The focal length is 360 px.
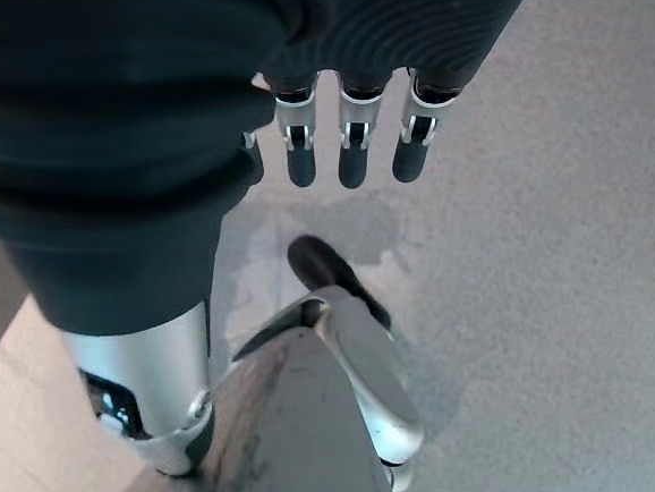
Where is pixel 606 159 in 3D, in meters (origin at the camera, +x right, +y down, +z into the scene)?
(0.385, -0.119, 0.510)

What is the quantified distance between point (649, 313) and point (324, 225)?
0.464 meters

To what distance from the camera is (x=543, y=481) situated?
500 millimetres

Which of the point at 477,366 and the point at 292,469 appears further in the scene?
the point at 477,366

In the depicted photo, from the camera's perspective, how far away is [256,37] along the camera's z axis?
6.1 cm

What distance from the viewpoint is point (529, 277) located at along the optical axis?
0.518m

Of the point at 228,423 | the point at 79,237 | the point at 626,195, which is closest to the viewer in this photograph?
the point at 79,237

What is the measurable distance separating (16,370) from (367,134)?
29.84 inches

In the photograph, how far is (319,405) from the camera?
5.83 inches

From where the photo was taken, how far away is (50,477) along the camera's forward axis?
603mm

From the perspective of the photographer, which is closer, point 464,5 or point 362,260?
point 464,5

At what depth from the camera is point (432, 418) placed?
1.725 ft

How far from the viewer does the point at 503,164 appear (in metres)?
0.529

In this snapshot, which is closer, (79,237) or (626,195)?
(79,237)

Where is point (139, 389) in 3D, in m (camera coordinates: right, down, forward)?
(-0.053, 0.041, 0.100)

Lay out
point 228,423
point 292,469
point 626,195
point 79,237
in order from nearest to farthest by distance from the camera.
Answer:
1. point 79,237
2. point 292,469
3. point 228,423
4. point 626,195

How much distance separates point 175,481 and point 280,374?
6.6cm

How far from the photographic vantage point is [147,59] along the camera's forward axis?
0.167 ft

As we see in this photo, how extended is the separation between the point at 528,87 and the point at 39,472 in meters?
1.012

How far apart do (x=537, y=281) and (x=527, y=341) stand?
86 millimetres

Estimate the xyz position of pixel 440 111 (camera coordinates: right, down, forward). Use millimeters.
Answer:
(46, -55, 150)

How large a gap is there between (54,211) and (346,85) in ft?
0.396

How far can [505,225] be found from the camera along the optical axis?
1.724ft
